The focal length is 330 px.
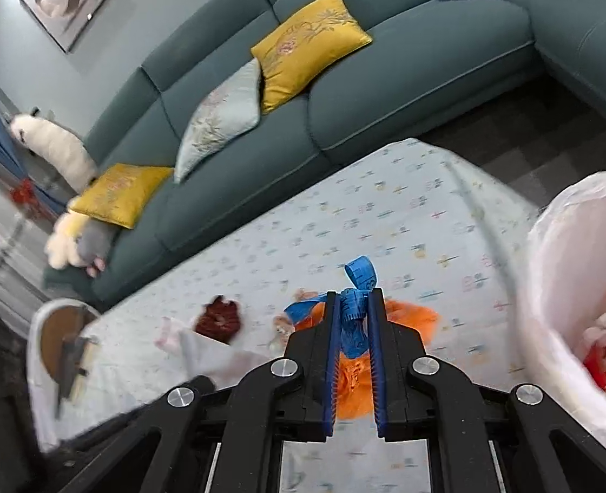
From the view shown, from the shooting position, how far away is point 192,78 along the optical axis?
1376 millimetres

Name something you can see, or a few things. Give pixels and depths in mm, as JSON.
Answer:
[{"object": "blue measuring tape", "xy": [357, 316], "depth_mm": 119}, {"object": "white-lined trash bin", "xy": [559, 289], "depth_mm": 249}]

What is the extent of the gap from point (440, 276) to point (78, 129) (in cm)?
226.2

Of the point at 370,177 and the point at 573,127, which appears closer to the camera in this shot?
the point at 370,177

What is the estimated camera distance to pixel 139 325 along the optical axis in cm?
70.4

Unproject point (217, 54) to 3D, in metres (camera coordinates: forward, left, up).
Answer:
(1.303, 0.417, 0.839)

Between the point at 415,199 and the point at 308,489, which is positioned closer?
the point at 308,489

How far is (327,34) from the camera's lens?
35.61 inches

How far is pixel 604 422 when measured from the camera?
0.124 m

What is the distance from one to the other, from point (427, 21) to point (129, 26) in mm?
1478

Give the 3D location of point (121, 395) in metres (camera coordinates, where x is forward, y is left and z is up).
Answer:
(0.592, 0.397, -0.318)

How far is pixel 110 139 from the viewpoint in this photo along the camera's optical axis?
1.653 metres

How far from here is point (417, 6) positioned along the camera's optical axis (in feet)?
3.028

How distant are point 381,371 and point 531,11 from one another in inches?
38.17

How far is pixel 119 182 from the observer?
1.424 meters

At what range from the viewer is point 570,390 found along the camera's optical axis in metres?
0.155

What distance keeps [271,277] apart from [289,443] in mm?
242

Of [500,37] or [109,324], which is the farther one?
[109,324]
